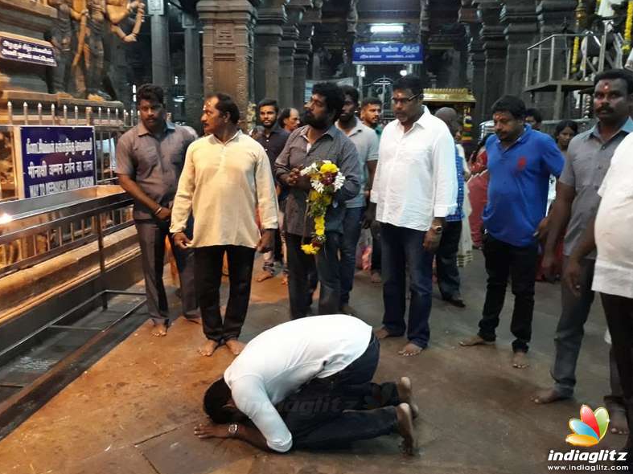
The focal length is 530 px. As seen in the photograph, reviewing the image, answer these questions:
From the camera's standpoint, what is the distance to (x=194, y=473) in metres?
2.31

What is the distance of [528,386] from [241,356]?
5.92 ft

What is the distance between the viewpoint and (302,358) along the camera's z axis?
235 centimetres

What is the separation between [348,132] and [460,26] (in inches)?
804

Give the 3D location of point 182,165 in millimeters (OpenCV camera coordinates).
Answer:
(-1004, -532, 3962)

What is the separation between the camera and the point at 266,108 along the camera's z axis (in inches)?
203

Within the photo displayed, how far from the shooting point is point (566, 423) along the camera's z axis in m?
2.73

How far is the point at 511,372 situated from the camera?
10.9 feet

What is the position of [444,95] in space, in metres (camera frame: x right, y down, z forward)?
(3.08, -3.41, 12.76)

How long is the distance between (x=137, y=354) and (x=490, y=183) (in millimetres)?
2625

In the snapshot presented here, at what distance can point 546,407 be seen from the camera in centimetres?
290

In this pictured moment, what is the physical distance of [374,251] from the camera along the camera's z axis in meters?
5.45

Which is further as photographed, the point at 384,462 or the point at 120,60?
the point at 120,60

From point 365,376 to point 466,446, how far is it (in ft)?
1.99

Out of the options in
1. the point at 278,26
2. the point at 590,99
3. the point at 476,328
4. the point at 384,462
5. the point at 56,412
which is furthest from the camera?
the point at 278,26

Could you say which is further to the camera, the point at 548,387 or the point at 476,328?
the point at 476,328

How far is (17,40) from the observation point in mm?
4691

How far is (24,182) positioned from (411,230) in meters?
2.68

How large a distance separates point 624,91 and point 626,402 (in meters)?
1.44

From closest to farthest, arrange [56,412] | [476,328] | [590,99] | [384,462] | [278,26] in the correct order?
1. [384,462]
2. [56,412]
3. [476,328]
4. [590,99]
5. [278,26]

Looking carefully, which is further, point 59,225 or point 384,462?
point 59,225

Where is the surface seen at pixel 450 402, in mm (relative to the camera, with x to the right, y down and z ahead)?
(750, 923, 2959)

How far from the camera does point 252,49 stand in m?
8.70
